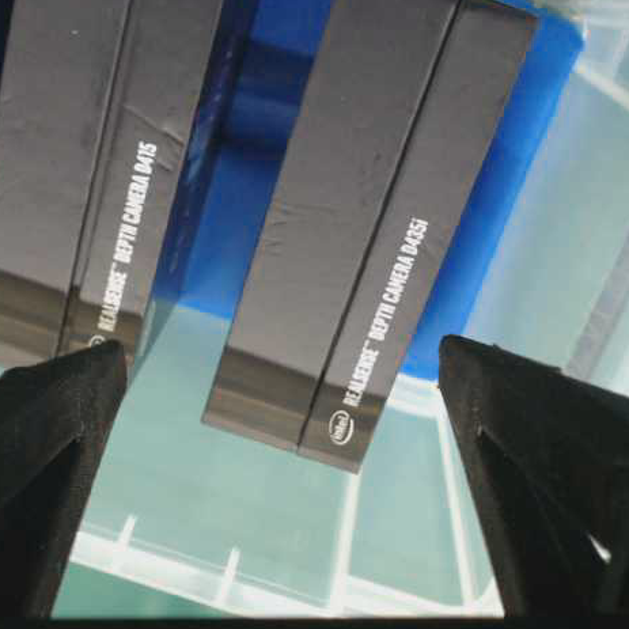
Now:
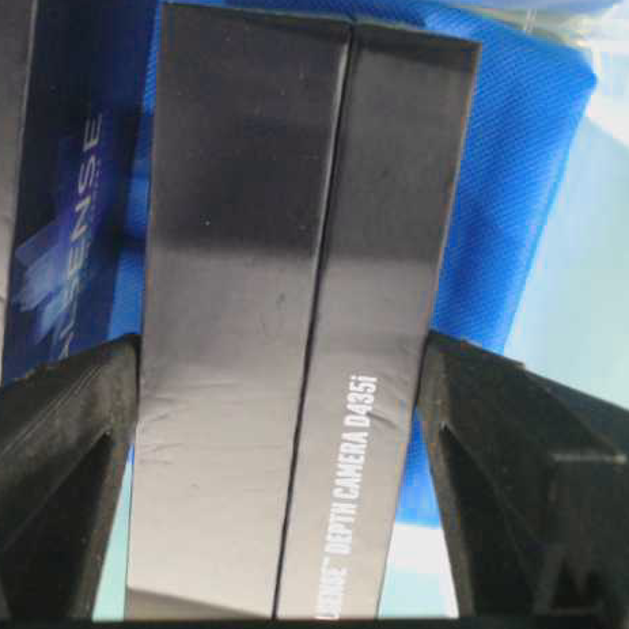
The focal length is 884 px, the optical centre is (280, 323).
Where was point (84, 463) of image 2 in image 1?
on the gripper
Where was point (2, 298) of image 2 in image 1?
[183, 144]
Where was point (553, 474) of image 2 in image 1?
on the gripper
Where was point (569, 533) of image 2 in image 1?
on the gripper
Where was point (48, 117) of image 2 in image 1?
[222, 30]
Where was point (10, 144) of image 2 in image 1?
[203, 41]
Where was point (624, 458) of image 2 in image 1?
on the gripper
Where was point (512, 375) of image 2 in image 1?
on the gripper
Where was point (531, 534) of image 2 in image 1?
on the gripper
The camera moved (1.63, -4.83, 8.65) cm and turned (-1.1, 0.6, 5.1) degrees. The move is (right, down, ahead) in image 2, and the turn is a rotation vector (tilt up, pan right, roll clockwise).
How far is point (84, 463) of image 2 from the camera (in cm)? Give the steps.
Match in image 1: it moves with the camera, so can't triangulate
Estimated depth ~ 13.3 cm
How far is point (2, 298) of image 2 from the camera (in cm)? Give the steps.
Match in image 1: (183, 144)
Lens distortion: small
Corrected for the turn = (183, 144) rotated by (1.1, -0.6, -5.1) degrees = (157, 136)
Parallax in y = 136 - 298 = -162 px
Pixels from centre = 136 - 323 = -187 px
Depth = (focal length * move down - pixels from centre * move ahead) / parallax = (884 * (-4.83) - (-187) * 8.65) / (-162) = (-4269.72 - (-1617.55)) / (-162) = -2652.17 / (-162) = 16.4 cm
